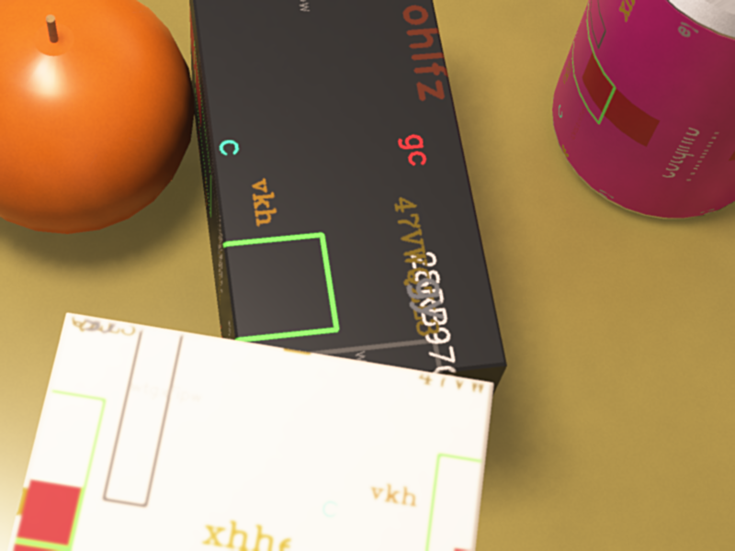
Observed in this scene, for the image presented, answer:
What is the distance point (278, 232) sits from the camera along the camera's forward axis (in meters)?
0.398

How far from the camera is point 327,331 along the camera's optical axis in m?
0.387

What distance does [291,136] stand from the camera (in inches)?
16.17

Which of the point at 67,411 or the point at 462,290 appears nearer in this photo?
the point at 67,411

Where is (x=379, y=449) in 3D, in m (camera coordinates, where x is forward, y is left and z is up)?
(0.237, -0.002, -0.028)

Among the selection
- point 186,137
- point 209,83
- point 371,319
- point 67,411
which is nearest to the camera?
point 67,411

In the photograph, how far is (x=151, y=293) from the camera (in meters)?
0.466

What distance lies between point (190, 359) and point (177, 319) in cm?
22.5

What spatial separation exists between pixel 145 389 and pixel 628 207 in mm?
280

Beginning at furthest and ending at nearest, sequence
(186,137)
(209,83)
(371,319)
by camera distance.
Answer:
1. (186,137)
2. (209,83)
3. (371,319)

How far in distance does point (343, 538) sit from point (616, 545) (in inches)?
9.13

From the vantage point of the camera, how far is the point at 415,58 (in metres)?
0.425

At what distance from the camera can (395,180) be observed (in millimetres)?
408

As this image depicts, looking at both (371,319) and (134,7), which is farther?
(134,7)

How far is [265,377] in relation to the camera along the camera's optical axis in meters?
0.241

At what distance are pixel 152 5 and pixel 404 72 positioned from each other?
126mm

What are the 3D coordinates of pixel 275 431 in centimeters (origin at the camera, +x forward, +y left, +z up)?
(23.7, 1.5, -2.5)

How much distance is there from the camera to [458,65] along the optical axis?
1.680 feet

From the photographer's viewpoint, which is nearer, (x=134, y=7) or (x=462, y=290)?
(x=462, y=290)

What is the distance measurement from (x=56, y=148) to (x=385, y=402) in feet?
0.672

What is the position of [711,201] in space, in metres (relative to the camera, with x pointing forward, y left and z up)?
(0.482, -0.111, 0.024)

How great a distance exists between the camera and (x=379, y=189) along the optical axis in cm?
40.6

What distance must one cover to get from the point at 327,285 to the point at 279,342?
0.068 feet
